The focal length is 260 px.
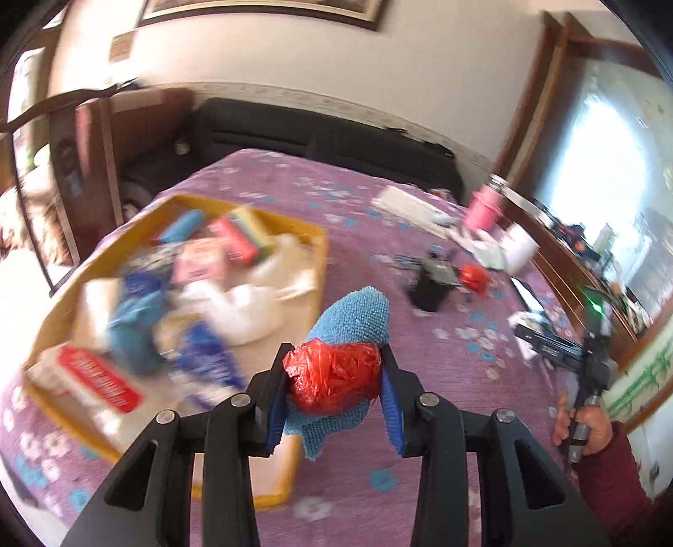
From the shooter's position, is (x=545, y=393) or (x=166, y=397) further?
(x=545, y=393)

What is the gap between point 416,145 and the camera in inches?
58.15

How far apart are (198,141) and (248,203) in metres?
1.308

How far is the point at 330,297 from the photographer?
306 millimetres

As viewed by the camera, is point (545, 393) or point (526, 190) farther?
point (526, 190)

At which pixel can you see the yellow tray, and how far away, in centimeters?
(318,253), 31.2 centimeters

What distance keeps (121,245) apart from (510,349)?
1.777 ft

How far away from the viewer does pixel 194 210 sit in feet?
1.020

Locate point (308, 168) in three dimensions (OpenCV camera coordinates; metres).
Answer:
(-0.073, -0.314, 0.662)

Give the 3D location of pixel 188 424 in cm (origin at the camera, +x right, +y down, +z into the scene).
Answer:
(-4.8, 4.6, 6.5)

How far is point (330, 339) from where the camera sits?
0.110 m

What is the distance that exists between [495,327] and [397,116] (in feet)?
5.443

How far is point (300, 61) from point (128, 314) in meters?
1.827

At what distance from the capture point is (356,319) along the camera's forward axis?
116 mm

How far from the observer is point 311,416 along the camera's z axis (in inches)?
3.73

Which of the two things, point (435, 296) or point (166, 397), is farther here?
point (435, 296)

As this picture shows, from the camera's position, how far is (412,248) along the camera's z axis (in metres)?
0.462

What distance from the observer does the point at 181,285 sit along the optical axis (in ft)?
0.734
